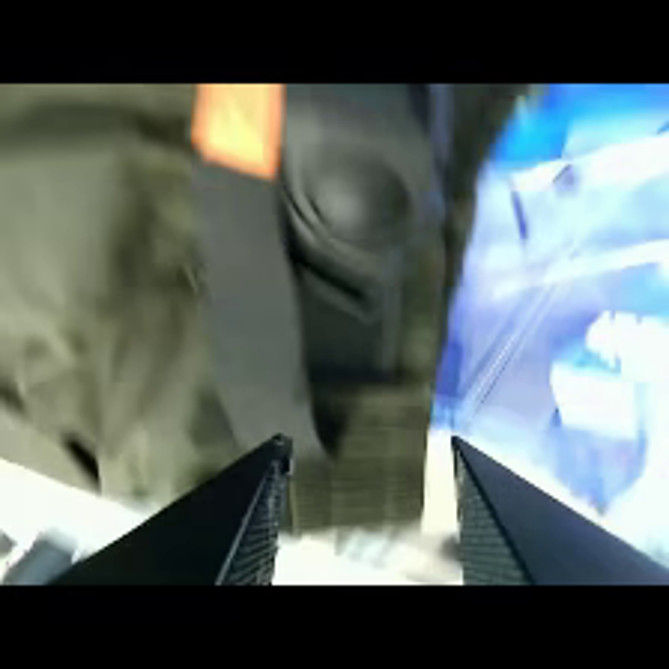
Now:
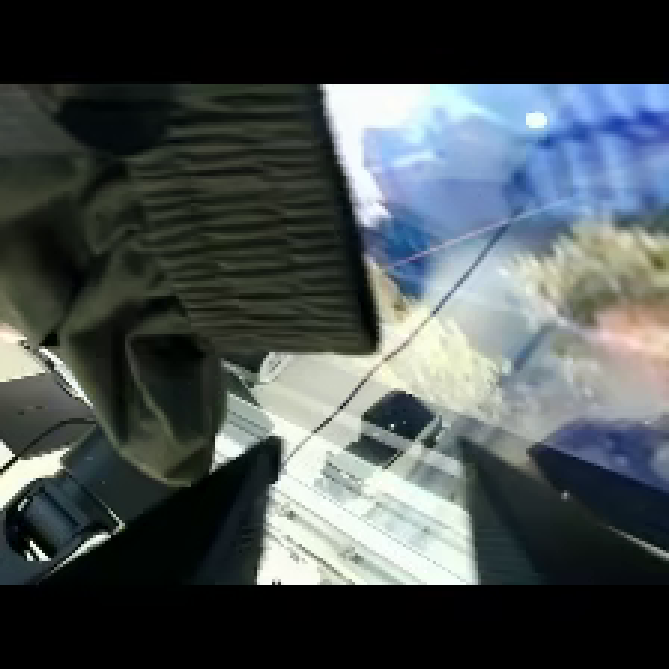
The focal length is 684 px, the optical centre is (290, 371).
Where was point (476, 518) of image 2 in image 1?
on the gripper
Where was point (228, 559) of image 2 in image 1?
on the gripper
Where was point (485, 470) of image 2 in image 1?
on the gripper
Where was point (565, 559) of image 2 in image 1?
on the gripper
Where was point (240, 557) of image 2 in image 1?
on the gripper
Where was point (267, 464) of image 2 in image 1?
on the gripper
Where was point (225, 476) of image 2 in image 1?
on the gripper
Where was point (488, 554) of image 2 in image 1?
on the gripper
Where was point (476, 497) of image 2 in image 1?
on the gripper
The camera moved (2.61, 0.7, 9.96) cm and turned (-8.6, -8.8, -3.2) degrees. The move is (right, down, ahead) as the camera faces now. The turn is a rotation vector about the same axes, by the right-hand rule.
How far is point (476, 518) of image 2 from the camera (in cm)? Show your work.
Same point in image 1: it moves with the camera, so can't triangulate
Depth by eye ≈ 15.1 cm
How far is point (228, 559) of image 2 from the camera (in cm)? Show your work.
Same point in image 1: it moves with the camera, so can't triangulate
Depth by eye ≈ 12.8 cm
